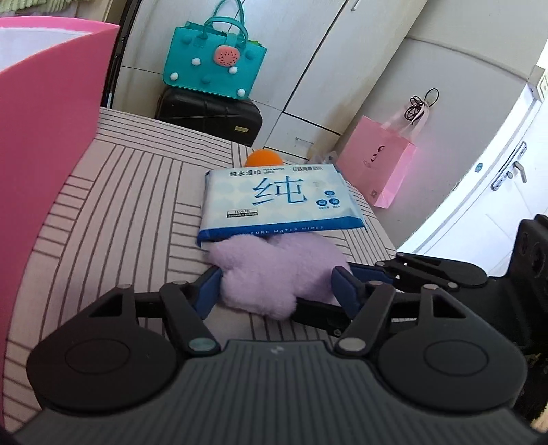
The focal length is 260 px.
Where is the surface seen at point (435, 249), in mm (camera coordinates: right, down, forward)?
(600, 145, 818)

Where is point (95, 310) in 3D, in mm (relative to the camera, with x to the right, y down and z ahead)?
(-61, 34, 66)

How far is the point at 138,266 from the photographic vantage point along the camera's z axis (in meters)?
0.141

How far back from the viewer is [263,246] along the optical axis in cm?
16.0

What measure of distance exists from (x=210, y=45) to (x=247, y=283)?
72.9 centimetres

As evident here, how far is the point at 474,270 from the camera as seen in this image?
15.8 cm

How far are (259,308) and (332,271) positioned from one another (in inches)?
1.92

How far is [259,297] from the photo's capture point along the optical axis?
0.469 feet

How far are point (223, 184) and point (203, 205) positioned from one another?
0.084 feet

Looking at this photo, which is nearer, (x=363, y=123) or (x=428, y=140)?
(x=428, y=140)

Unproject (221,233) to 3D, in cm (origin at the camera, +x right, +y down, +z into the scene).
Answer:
(-3.7, 1.5, 17.1)

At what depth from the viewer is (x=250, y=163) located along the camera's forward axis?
25.1cm

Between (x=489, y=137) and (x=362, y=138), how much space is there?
20.05 inches

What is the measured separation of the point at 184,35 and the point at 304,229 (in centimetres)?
70.4

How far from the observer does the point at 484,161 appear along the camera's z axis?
1.882ft

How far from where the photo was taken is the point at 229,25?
71.9 cm

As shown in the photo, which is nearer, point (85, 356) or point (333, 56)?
point (85, 356)

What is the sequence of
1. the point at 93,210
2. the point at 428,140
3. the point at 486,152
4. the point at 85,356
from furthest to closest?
the point at 428,140 → the point at 486,152 → the point at 93,210 → the point at 85,356

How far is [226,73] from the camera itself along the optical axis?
0.699 m

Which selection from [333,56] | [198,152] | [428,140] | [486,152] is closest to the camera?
[198,152]

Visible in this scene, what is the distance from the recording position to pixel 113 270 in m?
0.129

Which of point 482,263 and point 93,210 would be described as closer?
point 93,210

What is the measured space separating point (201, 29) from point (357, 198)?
691 millimetres
